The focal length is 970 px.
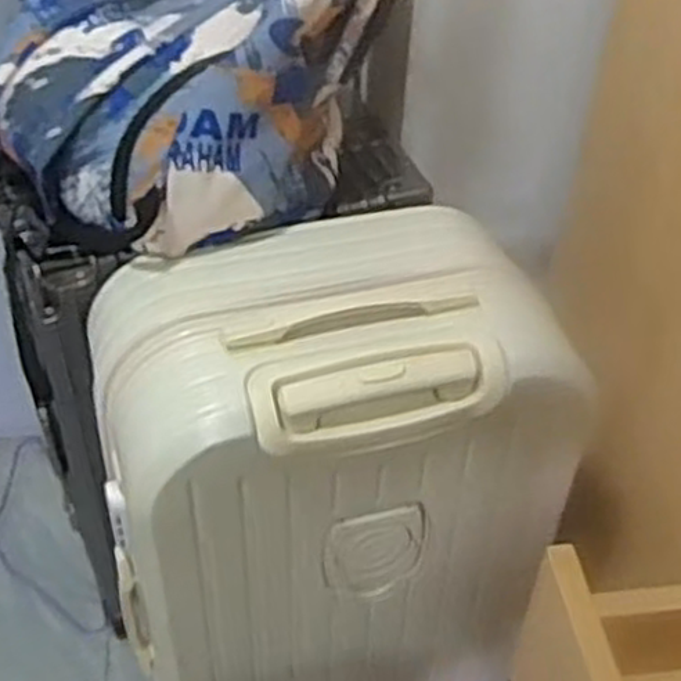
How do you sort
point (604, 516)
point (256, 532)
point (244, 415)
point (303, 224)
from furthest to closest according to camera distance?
point (604, 516)
point (303, 224)
point (256, 532)
point (244, 415)

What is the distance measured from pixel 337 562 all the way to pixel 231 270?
27.9cm

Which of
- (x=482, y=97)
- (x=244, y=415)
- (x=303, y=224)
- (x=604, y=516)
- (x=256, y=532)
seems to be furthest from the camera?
(x=482, y=97)

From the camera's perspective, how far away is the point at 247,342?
76.8 cm

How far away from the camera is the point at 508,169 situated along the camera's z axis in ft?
4.185

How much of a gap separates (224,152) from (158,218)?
0.078 m

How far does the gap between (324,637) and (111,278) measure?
400mm

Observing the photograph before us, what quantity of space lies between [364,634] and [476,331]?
0.353 meters

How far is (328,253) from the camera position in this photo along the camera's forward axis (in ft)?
2.850

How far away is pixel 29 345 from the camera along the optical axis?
99.0 cm

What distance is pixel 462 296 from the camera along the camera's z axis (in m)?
0.811

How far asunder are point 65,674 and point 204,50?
2.770 ft

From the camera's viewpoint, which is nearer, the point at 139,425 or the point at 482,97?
the point at 139,425

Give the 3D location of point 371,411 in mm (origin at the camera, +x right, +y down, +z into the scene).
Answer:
(25, 58, 780)

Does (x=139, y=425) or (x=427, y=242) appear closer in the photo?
(x=139, y=425)

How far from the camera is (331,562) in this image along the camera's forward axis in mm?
865

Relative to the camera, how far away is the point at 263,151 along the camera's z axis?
0.836m

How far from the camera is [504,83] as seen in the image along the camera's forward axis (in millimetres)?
1204

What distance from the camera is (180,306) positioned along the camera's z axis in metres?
0.822

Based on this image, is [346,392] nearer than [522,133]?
Yes

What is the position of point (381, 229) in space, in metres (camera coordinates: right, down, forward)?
(0.038, -0.101, 0.895)

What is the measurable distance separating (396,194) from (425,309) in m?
0.230

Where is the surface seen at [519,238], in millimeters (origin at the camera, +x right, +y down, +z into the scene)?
(246, -138, 1337)
